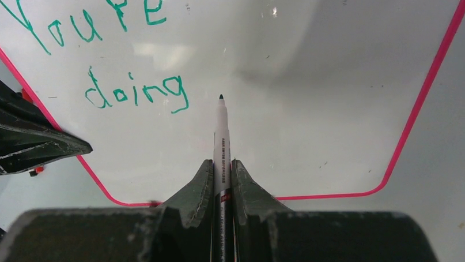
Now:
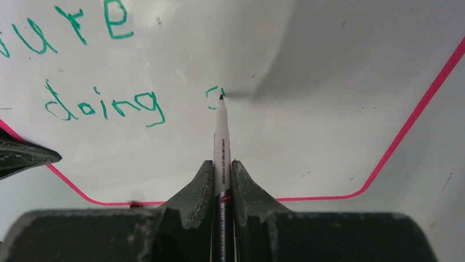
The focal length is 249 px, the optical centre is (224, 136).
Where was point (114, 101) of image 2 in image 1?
[145, 86]
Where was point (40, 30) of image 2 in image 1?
[91, 20]
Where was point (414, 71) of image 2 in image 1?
[414, 46]
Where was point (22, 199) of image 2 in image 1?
[49, 202]
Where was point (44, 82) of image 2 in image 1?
[88, 69]
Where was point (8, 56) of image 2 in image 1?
[62, 45]
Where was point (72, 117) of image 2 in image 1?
[106, 104]
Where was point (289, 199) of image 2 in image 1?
[307, 196]
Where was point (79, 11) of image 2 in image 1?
[124, 0]
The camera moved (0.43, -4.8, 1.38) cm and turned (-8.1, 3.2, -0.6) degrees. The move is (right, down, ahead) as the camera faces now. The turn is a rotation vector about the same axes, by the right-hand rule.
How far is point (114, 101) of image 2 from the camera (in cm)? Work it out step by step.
Match in image 1: (145, 86)
Lens distortion: small
Corrected for the turn = (145, 86) rotated by (8.1, -3.2, 0.6) degrees = (127, 46)
Shift in y = 46 - 101 = -55 px
Pixels from centre = 46 - 136 = -90 px
Depth = (focal length * move down - pixels from centre * move ahead) / shift = (249 * (-4.8) - (-90) * 1.38) / (-55) = (-1195.2 - (-124.2)) / (-55) = -1071 / (-55) = 19.5 cm
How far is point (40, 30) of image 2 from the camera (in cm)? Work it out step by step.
Match in image 1: (91, 20)
Lens distortion: small
Corrected for the turn = (91, 20) rotated by (8.1, -3.2, 0.6) degrees = (62, -33)
Shift in y = -33 - 30 = -63 px
Pixels from centre = -33 - 136 = -169 px
Depth = (focal length * move down - pixels from centre * move ahead) / shift = (249 * (-4.8) - (-169) * 1.38) / (-63) = (-1195.2 - (-233.22)) / (-63) = -961.98 / (-63) = 15.3 cm
